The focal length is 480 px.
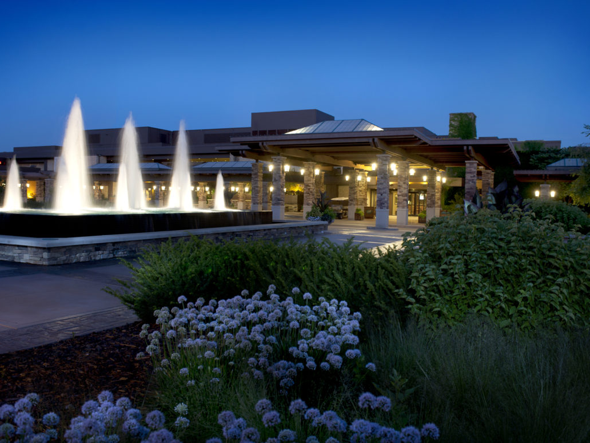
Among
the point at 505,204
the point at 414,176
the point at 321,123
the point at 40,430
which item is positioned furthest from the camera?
the point at 414,176

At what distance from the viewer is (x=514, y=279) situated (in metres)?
5.04

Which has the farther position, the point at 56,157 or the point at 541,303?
the point at 56,157

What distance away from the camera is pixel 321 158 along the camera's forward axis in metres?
32.6

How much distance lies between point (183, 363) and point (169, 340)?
95 cm

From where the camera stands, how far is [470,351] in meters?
3.68

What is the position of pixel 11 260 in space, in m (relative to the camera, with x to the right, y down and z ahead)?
(-6.69, 0.91, 11.27)

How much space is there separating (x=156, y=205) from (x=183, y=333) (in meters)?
40.2

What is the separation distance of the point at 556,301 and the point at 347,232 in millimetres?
18455

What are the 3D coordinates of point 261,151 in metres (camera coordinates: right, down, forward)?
(-2.10, -4.39, 29.88)

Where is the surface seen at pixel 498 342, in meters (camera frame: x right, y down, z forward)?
(1.73, 1.03, 4.04)

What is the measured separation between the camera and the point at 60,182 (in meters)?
17.5

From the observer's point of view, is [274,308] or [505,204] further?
[505,204]

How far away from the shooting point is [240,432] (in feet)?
7.01

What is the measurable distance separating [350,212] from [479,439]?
3363 cm

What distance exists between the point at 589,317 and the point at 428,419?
291 centimetres

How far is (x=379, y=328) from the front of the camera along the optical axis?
4.76 meters

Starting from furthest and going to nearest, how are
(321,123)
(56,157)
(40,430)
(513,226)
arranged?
(56,157), (321,123), (513,226), (40,430)

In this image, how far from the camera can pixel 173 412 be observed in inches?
127

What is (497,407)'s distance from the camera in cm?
305

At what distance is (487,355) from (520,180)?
36046 mm

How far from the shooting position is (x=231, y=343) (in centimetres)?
355

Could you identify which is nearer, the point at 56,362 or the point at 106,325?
the point at 56,362
